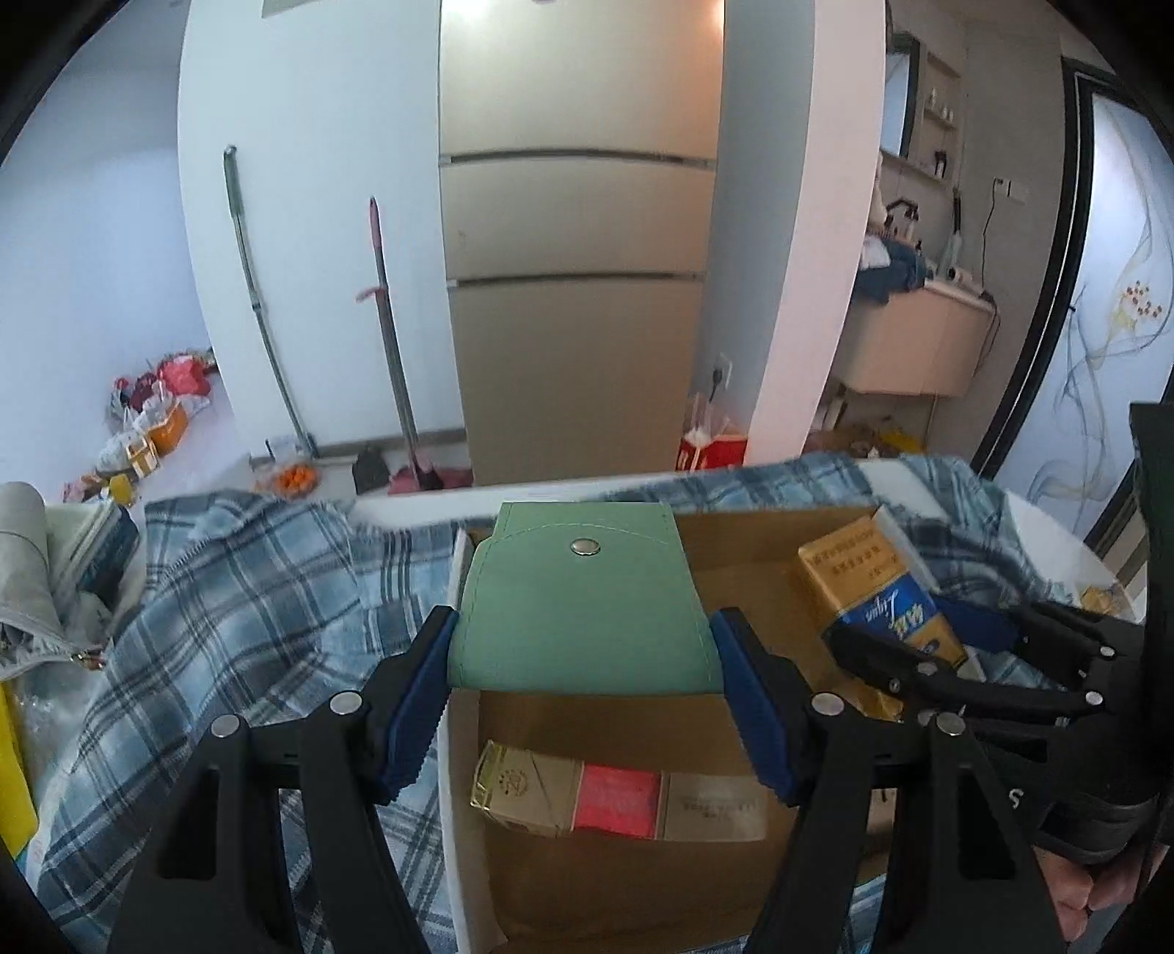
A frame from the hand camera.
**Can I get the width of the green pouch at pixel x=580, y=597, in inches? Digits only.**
2.6

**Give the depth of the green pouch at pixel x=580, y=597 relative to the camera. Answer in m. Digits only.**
0.121

